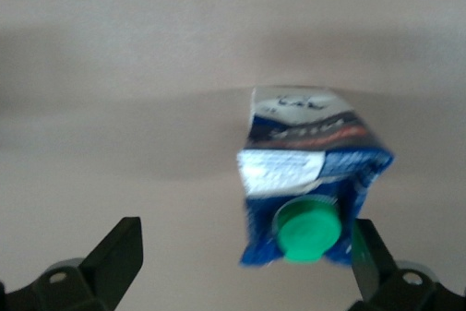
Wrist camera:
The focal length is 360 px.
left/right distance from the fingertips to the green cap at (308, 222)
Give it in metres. Roughly 0.028 metres to the right for the green cap at (308, 222).
